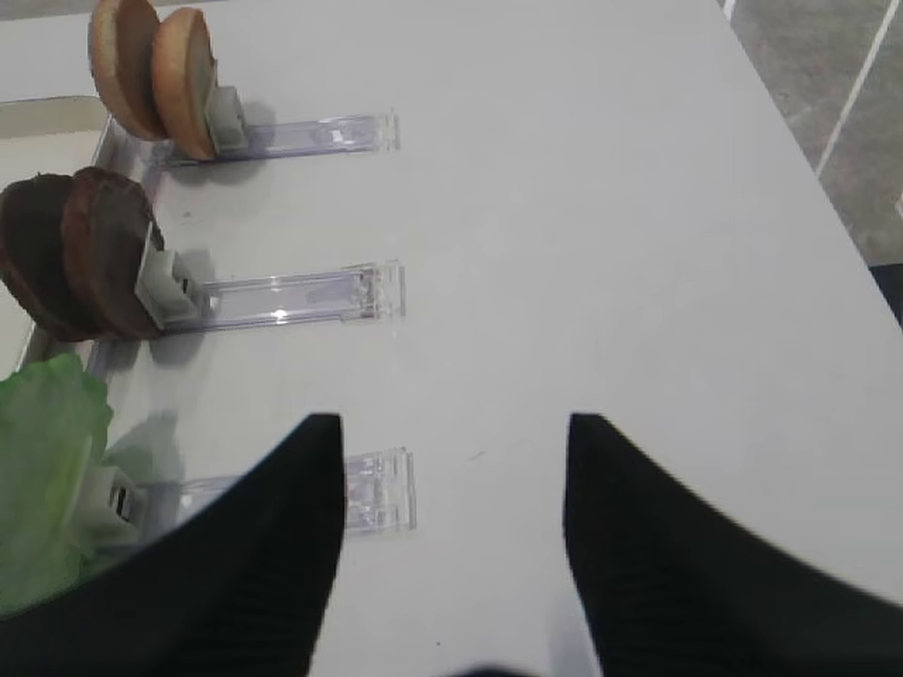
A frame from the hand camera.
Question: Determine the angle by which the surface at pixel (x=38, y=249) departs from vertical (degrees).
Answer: 19

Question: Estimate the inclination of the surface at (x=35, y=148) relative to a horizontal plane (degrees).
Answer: 1

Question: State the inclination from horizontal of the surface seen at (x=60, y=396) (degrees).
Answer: 86

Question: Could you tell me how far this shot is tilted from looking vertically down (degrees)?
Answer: 35

